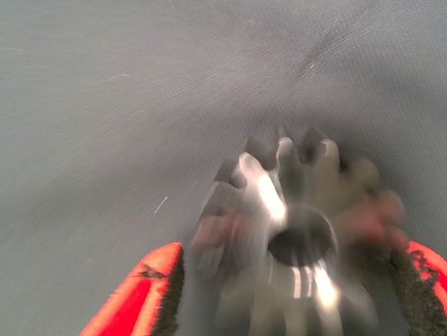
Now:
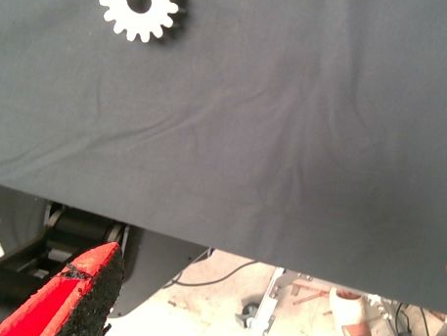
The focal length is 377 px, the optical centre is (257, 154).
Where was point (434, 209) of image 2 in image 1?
out of view
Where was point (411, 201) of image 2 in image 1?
out of view
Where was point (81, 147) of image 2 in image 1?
out of view
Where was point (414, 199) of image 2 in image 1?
out of view
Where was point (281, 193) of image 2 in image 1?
out of view
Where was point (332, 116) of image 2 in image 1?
out of view
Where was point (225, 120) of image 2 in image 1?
out of view
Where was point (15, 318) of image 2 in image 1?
on the gripper
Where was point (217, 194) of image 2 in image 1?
out of view
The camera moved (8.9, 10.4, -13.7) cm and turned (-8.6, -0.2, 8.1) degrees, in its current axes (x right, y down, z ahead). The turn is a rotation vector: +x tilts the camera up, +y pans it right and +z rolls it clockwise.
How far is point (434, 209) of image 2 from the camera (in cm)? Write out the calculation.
Match in image 1: out of view, so can't triangulate
Depth by eye ≈ 32.6 cm
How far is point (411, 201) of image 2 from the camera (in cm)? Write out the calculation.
Match in image 1: out of view, so can't triangulate
Depth by eye ≈ 32.2 cm
